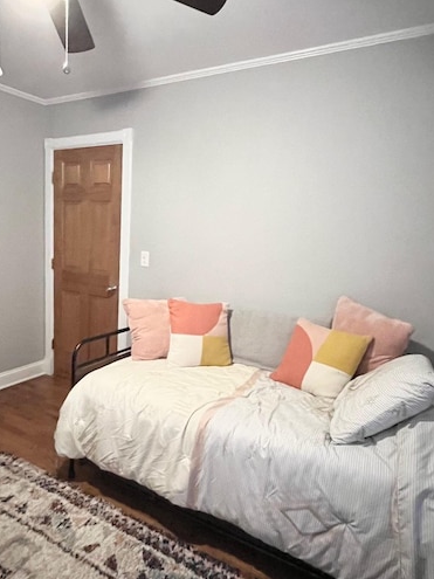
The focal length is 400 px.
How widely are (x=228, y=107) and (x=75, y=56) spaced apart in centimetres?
107

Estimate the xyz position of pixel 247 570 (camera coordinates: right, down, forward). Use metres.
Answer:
(0.12, 1.24, 1.80)

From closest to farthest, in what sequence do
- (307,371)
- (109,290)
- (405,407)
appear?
(405,407)
(307,371)
(109,290)

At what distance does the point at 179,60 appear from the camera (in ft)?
8.65

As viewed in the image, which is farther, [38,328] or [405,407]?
[38,328]

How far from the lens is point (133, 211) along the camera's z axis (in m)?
3.20

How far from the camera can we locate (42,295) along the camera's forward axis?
144 inches

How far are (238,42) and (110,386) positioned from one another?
6.96 ft

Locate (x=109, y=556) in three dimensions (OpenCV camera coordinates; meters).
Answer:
(-0.49, 1.19, 1.72)

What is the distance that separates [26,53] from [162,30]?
930 millimetres

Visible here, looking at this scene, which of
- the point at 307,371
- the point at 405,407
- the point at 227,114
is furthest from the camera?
the point at 227,114

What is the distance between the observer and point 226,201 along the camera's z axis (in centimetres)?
289

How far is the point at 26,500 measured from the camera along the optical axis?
1.97m

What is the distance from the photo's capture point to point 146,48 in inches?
95.8

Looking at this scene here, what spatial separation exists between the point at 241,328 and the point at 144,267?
975 mm

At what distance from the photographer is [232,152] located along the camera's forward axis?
284cm

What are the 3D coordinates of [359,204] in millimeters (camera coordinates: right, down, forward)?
(823, -510, 2556)

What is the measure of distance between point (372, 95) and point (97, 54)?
1.69 metres

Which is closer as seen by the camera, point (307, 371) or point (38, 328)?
point (307, 371)

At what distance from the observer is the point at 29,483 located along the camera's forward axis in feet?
6.89

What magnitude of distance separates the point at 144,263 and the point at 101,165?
915 mm

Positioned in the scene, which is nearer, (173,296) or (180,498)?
(180,498)

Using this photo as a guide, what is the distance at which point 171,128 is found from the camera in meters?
3.00
